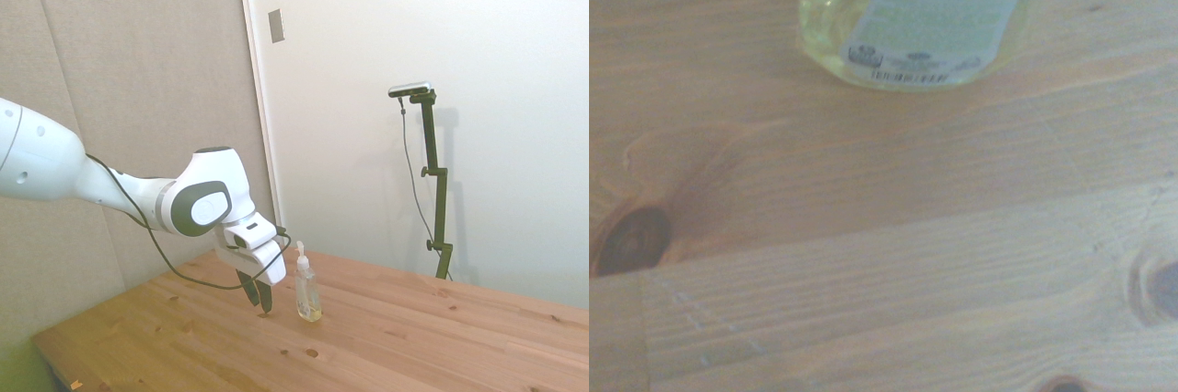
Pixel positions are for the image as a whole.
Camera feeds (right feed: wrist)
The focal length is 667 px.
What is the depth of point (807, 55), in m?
0.25
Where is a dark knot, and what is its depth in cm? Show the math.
Pixel: (633, 241)
Opposite edges: (601, 247), (669, 233)
Size in the image = sqrt((669 - 601)^2 + (247 - 233)^2) = 69 px
Actual size: about 2.4 cm
Distance = focal length * actual size / size in the image = 667 * 2.4 / 69 = 23.2 cm
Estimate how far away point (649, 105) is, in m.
0.24
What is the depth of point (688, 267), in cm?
23.3
